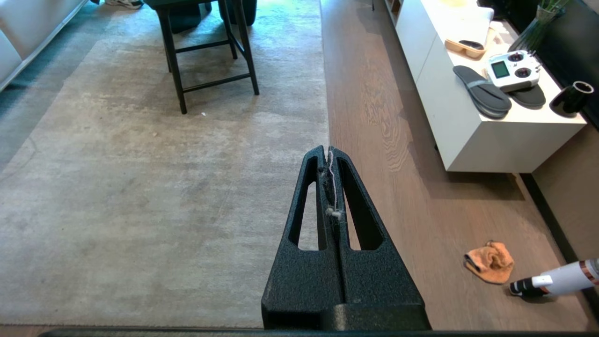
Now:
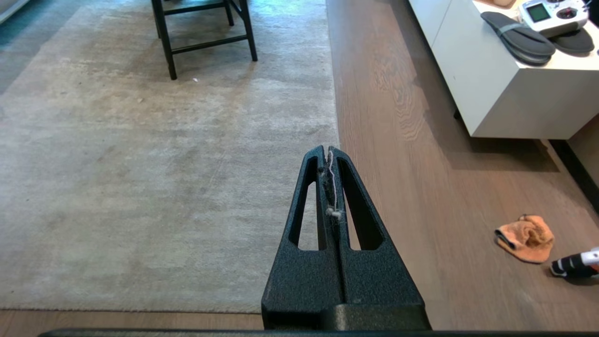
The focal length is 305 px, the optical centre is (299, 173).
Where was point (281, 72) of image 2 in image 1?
[281, 106]
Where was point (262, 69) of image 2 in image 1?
[263, 103]
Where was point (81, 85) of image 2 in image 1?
[102, 120]
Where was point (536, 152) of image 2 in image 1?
[506, 182]
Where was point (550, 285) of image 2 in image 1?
[508, 303]
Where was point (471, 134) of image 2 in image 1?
[447, 168]
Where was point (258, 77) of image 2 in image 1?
[260, 111]
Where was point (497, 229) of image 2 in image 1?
[466, 254]
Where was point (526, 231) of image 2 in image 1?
[489, 256]
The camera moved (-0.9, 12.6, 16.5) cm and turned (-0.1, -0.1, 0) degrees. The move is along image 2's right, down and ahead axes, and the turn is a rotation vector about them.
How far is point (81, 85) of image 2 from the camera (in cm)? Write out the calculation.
In image 1: (102, 120)
Lens distortion: small
With the camera's turn undone = (102, 120) rotated by (0.1, 0.1, 0) degrees = (103, 120)
Disparity in y = 120 − 85 = 35 px
Pixels from centre = 120 − 173 = -53 px
Depth = (focal length × move down − pixels from centre × move ahead) / disparity = (305 × 12.6 − (-53) × 16.5) / 35 = (3843 − (-874.5)) / 35 = 4717.5 / 35 = 134.8 cm
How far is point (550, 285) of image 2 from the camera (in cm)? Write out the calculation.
In image 1: (508, 303)
Lens distortion: small
With the camera's turn undone = (508, 303) rotated by (0.1, 0.1, 0) degrees = (509, 303)
Disparity in x = 509 − 550 = -41 px
Pixels from centre = 509 − 299 = 210 px
Depth = (focal length × move right − pixels from centre × move ahead) / disparity = (305 × (-0.9) − 210 × 16.5) / (-41) = (-274.5 − 3465) / (-41) = -3739.5 / (-41) = 91.2 cm
